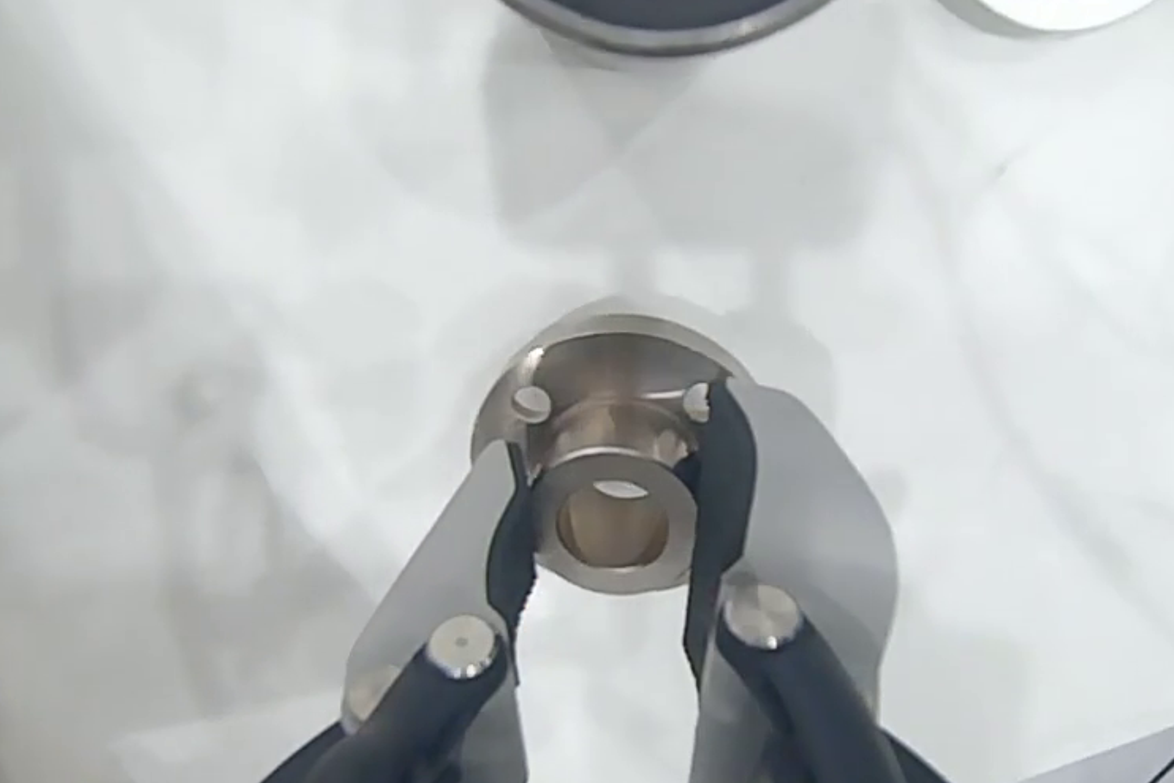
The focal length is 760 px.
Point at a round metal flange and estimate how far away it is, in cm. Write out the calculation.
Position in the image: (603, 399)
Endpoints: (558, 575), (636, 314)
Size in the image = sqrt((636 - 558)^2 + (575 - 314)^2) = 272 px
Physical size: about 4.7 cm
Distance = focal length * physical size / size in the image = 760 * 4.7 / 272 = 13.1 cm
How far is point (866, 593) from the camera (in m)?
0.095
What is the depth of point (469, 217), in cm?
14.4
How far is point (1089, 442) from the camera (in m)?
0.159
